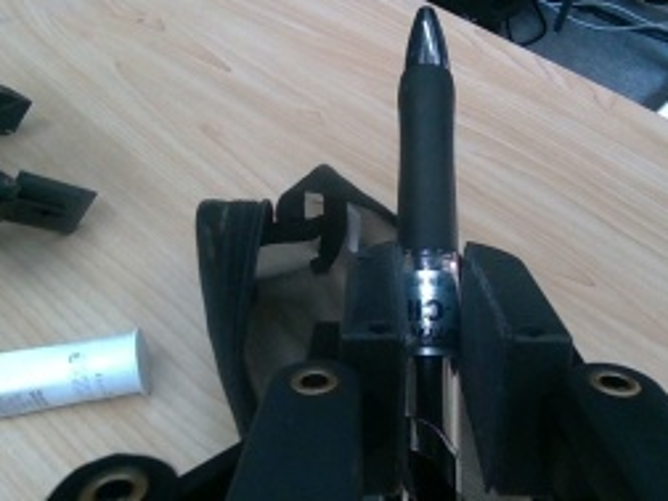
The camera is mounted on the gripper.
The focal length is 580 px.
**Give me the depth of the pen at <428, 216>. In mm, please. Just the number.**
118

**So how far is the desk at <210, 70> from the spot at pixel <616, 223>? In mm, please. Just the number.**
283

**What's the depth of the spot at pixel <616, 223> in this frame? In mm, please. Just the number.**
330

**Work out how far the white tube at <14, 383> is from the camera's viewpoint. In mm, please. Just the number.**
222

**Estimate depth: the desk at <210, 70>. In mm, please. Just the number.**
405

